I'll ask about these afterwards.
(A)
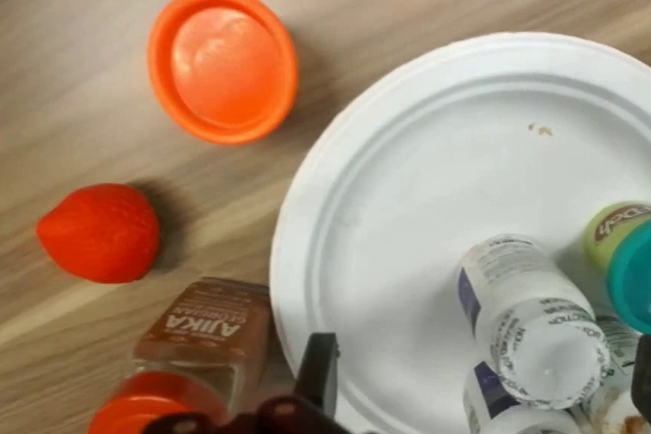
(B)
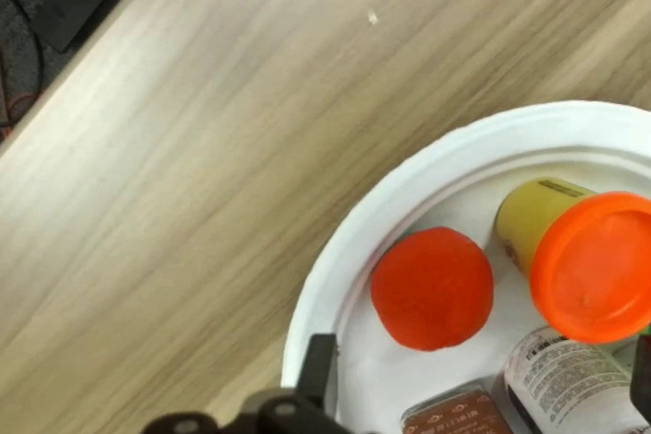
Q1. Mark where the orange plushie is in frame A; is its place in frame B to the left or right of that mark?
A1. right

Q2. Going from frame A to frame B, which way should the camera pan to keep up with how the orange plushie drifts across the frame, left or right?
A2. right

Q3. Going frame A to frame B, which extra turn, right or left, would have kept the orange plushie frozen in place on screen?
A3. right

